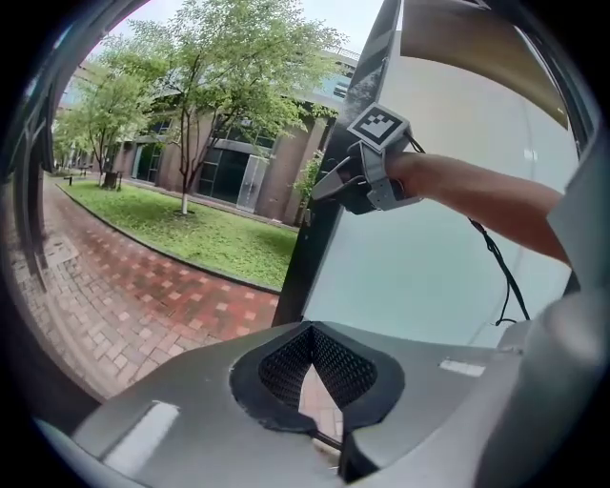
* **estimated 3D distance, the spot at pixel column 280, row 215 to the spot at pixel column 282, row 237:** 100.5 inches.
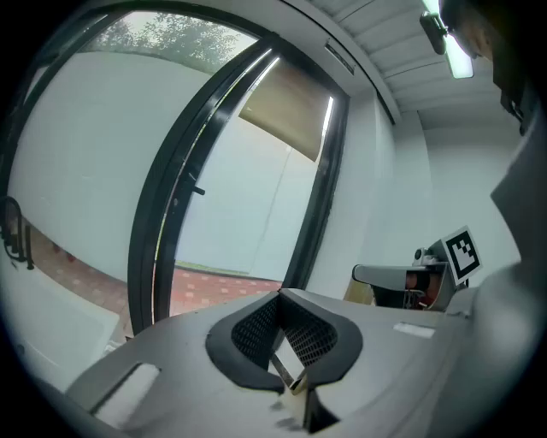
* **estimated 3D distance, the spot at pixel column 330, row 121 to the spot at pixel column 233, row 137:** 30.4 inches.
